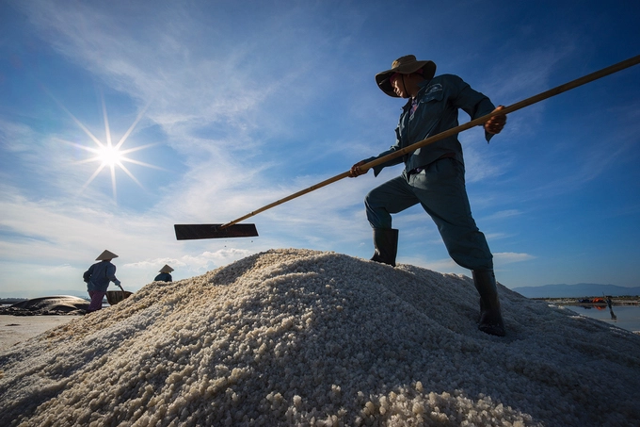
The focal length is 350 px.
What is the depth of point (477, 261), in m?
1.718
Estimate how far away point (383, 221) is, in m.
2.192
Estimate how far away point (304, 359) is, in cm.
116.9
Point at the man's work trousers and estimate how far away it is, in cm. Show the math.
Pixel: (439, 205)
Edges: (391, 180), (492, 255)
Size in the image = √((492 − 391)² + (255 − 180)²) = 126 px
True size ≈ 65.8 cm
Distance from the camera = focal length × true size ÷ size in the image = 350 × 65.8 ÷ 126 = 182.8 cm
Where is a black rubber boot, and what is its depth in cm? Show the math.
Pixel: (488, 303)
Edges: (483, 270), (494, 335)
Size in the image = √((494 − 483)² + (335 − 270)²) = 66 px
True size ≈ 33.1 cm
Distance from the camera = focal length × true size ÷ size in the image = 350 × 33.1 ÷ 66 = 175.5 cm
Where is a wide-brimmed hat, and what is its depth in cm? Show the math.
Pixel: (404, 69)
Edges: (376, 82), (432, 61)
Size in the image = √((432 − 376)² + (82 − 61)²) = 60 px
True size ≈ 37.4 cm
Distance from the camera = focal length × true size ÷ size in the image = 350 × 37.4 ÷ 60 = 218.2 cm
